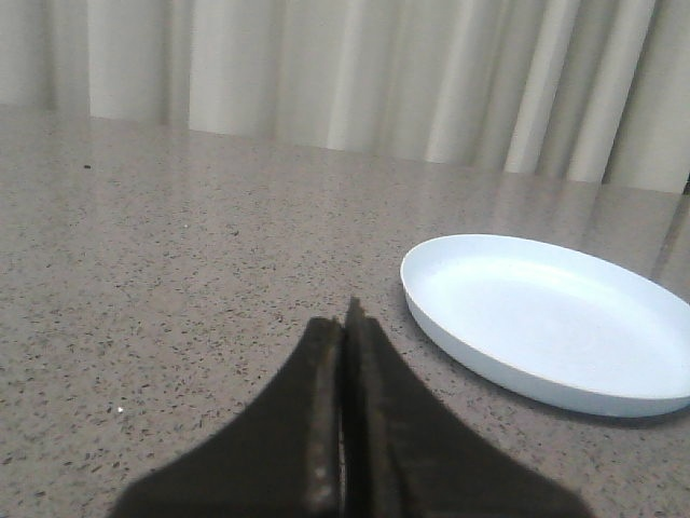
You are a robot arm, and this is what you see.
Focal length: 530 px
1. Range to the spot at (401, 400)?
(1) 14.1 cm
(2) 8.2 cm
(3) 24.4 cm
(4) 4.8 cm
(2)
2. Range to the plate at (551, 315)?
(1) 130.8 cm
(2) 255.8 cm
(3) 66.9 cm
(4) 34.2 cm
(4)
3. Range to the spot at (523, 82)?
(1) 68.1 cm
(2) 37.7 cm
(1)
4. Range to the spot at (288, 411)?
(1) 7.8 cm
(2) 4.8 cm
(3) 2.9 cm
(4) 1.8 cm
(1)
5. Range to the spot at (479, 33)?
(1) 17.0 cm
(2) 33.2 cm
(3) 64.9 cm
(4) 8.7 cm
(3)
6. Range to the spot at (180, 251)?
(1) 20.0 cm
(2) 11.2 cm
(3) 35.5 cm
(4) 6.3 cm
(3)
